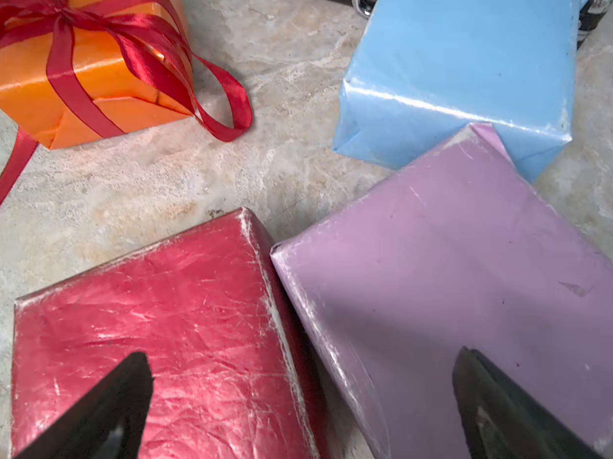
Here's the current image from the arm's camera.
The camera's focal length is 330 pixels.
Query: Follow the gripper's pointing line: does it get within 3cm of the lilac box at (448,263)? True or false?
Result: false
Query: gripper pushed 9cm where it points... still short of the lilac box at (448,263)? True or false?
Result: false
Query: Forward gap along the tool axis between gripper tips and the red ribbon at (140,32) in centimeters?
Result: 20.6
Query: Are my finger tips less than 20cm off from the red box at (186,301)? True or false?
Result: true
Query: Compute the up-down displacement of the red ribbon at (140,32) from the gripper's pointing axis in the end effector's frame. Answer in centimeters. Count down as positive.
Result: -7.1
Query: left/right distance from the fingertips to the red ribbon at (140,32)
Answer in centimeters. Use signs: + is right.
Result: -11.8
